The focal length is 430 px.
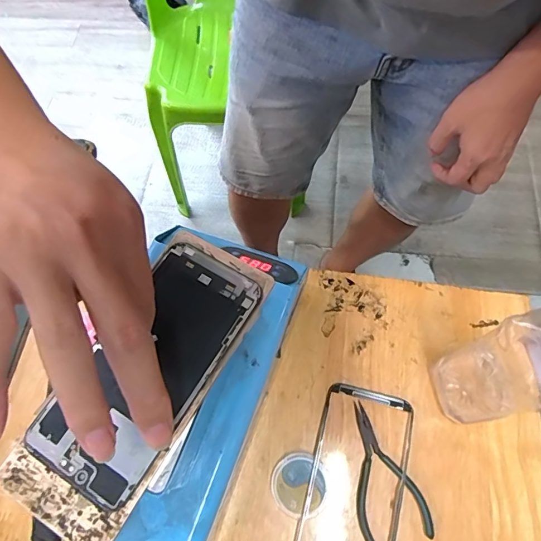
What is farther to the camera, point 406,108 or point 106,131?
point 106,131

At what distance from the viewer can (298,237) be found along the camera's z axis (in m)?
1.267

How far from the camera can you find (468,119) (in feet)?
1.548

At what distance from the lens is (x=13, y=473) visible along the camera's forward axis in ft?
0.817

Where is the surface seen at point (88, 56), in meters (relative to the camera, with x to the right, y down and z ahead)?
(-0.658, -0.778, 1.567)

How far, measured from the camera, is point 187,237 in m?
0.306

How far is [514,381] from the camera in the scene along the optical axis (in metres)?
0.373

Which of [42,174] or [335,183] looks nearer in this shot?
[42,174]

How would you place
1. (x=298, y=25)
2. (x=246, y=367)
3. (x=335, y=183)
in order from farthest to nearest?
(x=335, y=183), (x=298, y=25), (x=246, y=367)

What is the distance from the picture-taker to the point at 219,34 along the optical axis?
3.468 feet

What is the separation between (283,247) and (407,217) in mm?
551

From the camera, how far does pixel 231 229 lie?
1282 mm

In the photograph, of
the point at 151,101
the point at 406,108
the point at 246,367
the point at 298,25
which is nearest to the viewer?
the point at 246,367

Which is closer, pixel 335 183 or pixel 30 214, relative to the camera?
pixel 30 214

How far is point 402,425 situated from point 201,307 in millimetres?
218

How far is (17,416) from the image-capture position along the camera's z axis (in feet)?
1.280

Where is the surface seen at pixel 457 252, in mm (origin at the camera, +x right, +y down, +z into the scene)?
(536, -52, 1237)

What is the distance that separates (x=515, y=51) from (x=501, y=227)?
905 mm

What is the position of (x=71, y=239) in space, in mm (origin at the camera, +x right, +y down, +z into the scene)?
(-88, -14, 192)

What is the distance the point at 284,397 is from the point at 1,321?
27.0cm

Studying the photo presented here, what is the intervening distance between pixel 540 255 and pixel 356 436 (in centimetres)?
107.6

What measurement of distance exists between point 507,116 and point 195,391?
1.401ft

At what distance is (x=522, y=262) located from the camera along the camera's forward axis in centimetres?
119.7
